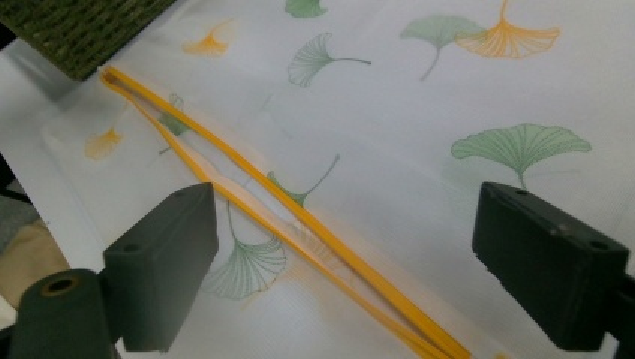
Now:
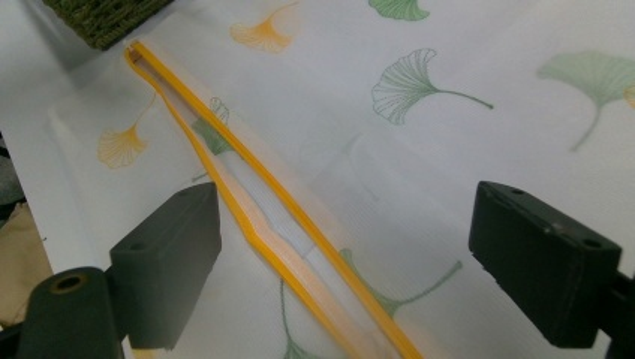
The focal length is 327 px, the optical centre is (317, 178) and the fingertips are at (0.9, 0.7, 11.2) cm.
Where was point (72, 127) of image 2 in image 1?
[62, 139]
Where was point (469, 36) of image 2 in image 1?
[355, 20]
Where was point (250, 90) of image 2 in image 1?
[199, 84]
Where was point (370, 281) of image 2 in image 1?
[287, 188]
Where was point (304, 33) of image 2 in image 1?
[238, 39]
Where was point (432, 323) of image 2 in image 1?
[328, 202]
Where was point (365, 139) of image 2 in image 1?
[283, 101]
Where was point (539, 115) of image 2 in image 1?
[401, 62]
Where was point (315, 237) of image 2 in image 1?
[250, 171]
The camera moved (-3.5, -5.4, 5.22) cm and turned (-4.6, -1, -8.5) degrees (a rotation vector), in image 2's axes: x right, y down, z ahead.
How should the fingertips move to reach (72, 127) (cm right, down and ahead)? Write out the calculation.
In image 1: (62, 139)
Lens distortion: small
With the camera's turn undone = (62, 139) rotated by (4.6, 1, 8.5) degrees = (77, 76)
Disparity in y = 76 - 127 = -51 px
Pixels from centre = 76 - 178 = -102 px
Depth = (focal length × move down - pixels from centre × move ahead) / disparity = (327 × (-5.4) - (-102) × 5.22) / (-51) = (-1765.8 - (-532.44)) / (-51) = -1233.36 / (-51) = 24.2 cm
Right of the camera ≈ -18.3 cm
Down from the camera ≈ -3.8 cm
Offset = (right, down, depth) - fingertips = (-18.3, -3.8, 24.2) - (0.9, 0.7, 11.2) = (-19.2, -4.5, 13.0) cm
Would the fingertips close on that exact spot? no
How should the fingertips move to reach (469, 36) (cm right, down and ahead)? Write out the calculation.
In image 1: (355, 20)
Lens distortion: small
With the camera's turn undone = (355, 20) rotated by (4.6, 1, 8.5) degrees = (389, -6)
Disparity in x = 389 - 469 = -80 px
Pixels from centre = 389 - 317 = 72 px
Depth = (focal length × move right - pixels from centre × move ahead) / disparity = (327 × (-3.5) - 72 × 5.22) / (-80) = (-1144.5 - 375.84) / (-80) = -1520.34 / (-80) = 19.0 cm
Right of the camera ≈ 8.9 cm
Down from the camera ≈ -8.4 cm
Offset = (right, down, depth) - fingertips = (8.9, -8.4, 19.0) - (0.9, 0.7, 11.2) = (8.0, -9.1, 7.8) cm
Would the fingertips close on that exact spot? no
